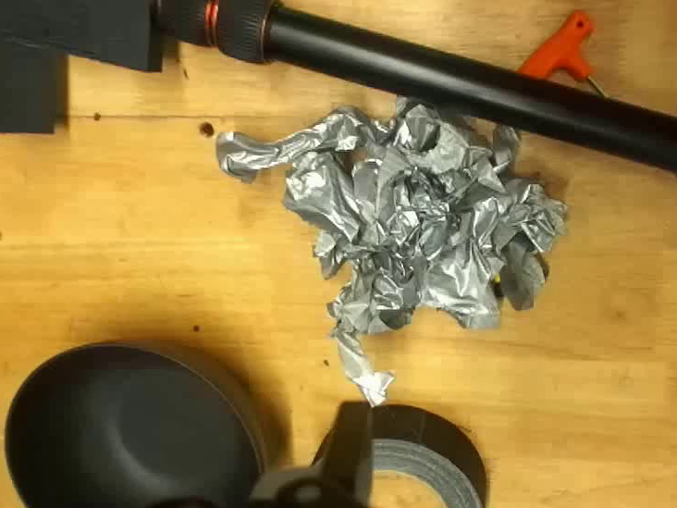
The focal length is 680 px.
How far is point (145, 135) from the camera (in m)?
0.421
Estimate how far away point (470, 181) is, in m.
0.386
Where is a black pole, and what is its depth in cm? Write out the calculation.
Location: (309, 42)
Edge pixels: (552, 137), (566, 87)
Size in the image = sqrt((566 - 552)**2 + (137 - 87)**2) = 52 px
Actual size ~ 2.6 cm
Distance = focal length * actual size / size in the image = 680 * 2.6 / 52 = 34.0 cm
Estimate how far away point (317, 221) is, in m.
0.399
